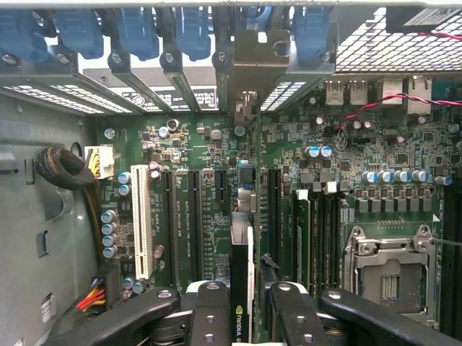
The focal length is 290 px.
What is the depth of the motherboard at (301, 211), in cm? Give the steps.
Physical span ~ 27.7 cm
Endpoints: (103, 225), (451, 201)
Apparent span = sqrt((451 - 103)**2 + (225 - 201)**2) = 349 px
Distance = focal length * physical span / apparent span = 290 * 27.7 / 349 = 23.0 cm
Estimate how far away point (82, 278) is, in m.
0.205
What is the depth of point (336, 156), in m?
0.223
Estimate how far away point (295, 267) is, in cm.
22.5
